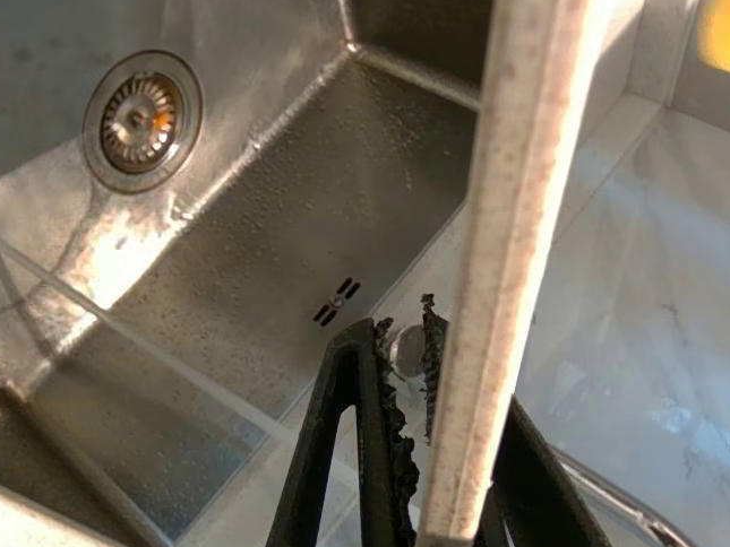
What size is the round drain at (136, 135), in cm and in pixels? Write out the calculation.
Physical size ≈ 11.4 cm
Endpoints: (113, 189), (171, 54)
Size in pixels = √((171 - 113)² + (189 - 54)²) = 147 px
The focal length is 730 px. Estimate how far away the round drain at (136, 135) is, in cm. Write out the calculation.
Depth = focal length · physical size / size in pixels = 730 · 11.4 / 147 = 56.6 cm
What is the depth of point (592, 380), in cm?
65.1
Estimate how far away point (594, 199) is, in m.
0.732
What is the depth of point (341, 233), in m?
0.642
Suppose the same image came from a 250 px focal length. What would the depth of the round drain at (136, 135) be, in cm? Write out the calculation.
Depth = focal length · physical size / size in pixels = 250 · 11.4 / 147 = 19.4 cm
